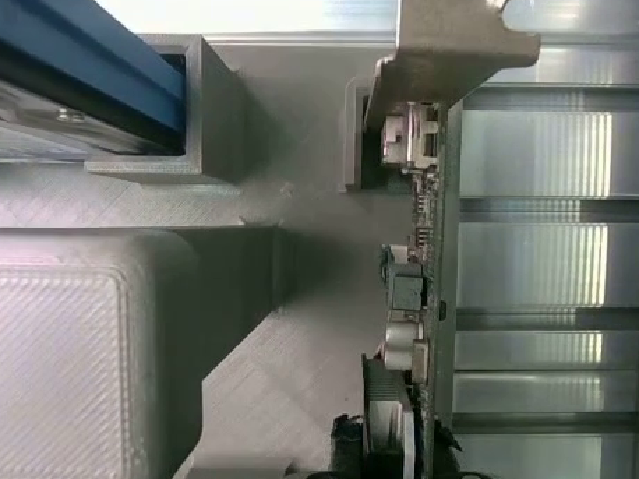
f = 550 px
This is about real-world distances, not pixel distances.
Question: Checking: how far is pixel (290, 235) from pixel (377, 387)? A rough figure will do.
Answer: 3in

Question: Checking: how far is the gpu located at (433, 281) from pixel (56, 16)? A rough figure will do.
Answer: 3in

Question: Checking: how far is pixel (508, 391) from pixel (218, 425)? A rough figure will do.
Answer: 4in

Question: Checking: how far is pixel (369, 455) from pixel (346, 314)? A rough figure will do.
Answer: 3in

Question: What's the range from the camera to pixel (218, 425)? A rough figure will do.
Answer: 8in

